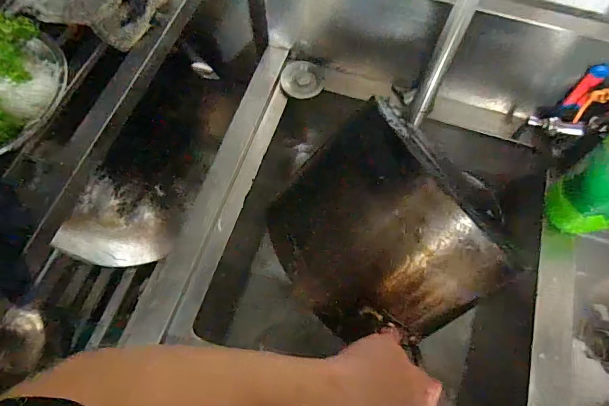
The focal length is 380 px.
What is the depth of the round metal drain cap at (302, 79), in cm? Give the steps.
Edge pixels: (279, 79), (324, 79)
Physical span ≈ 8.9 cm
Span in pixels = 324 - 279 = 45 px
Depth = focal length * physical span / span in pixels = 380 * 8.9 / 45 = 75.2 cm
